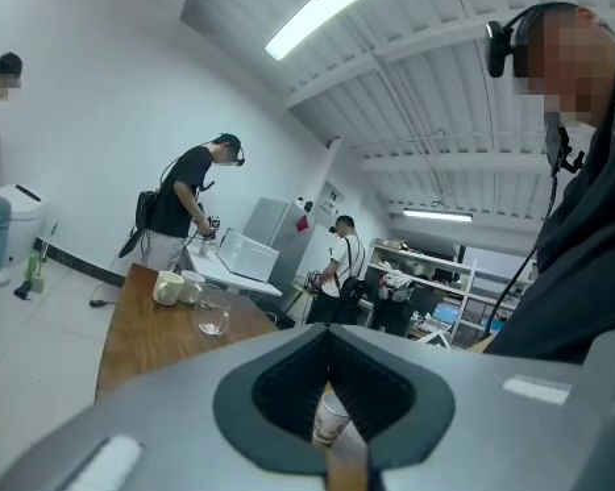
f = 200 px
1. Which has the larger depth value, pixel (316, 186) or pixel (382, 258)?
pixel (382, 258)
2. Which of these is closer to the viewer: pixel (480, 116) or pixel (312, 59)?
pixel (480, 116)
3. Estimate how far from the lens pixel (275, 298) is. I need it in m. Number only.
2.04
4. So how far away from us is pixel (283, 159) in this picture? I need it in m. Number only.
2.40
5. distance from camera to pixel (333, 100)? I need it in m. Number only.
2.04
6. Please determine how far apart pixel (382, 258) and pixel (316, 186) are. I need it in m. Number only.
2.13
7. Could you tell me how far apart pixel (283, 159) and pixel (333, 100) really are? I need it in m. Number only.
0.98
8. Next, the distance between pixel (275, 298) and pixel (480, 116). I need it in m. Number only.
2.75
